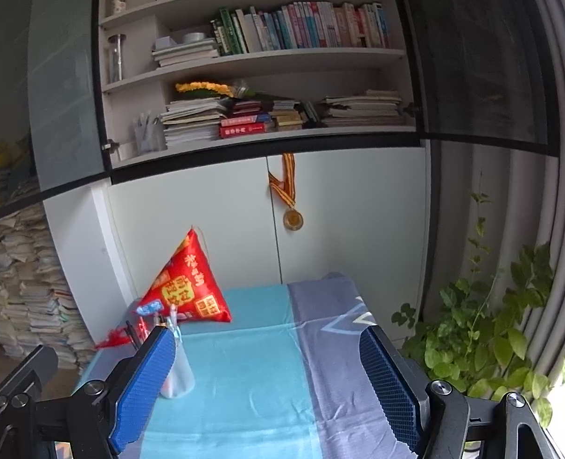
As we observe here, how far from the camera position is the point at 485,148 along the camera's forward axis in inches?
24.94

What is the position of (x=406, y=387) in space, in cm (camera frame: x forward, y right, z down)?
(7.2, 3.9, 4.7)

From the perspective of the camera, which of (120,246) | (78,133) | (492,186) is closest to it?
(492,186)

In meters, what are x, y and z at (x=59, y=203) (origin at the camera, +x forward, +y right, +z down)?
(0.725, -0.720, -0.100)

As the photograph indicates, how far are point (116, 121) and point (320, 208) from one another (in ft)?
2.435

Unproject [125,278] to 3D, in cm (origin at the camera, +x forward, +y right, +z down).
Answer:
(87.3, -53.9, 16.1)

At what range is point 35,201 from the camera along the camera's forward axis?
0.465 meters

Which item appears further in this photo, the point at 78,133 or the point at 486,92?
the point at 78,133

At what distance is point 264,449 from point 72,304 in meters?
1.082

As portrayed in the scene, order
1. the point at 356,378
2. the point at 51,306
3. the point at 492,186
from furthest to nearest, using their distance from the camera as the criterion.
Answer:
the point at 51,306, the point at 492,186, the point at 356,378

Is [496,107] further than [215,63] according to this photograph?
No

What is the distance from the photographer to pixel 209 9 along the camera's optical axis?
2.547 ft

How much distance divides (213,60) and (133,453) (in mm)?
954

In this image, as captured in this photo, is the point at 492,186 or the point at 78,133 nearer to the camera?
the point at 492,186

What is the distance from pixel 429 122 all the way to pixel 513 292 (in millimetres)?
576

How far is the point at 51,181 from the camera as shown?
702 millimetres

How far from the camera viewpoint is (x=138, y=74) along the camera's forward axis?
0.767 m

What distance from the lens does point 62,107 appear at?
2.149 ft

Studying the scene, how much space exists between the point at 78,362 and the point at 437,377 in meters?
1.455

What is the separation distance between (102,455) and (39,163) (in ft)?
3.399

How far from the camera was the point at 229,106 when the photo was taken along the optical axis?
0.904m

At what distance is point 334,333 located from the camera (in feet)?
1.684

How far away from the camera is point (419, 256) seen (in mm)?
956
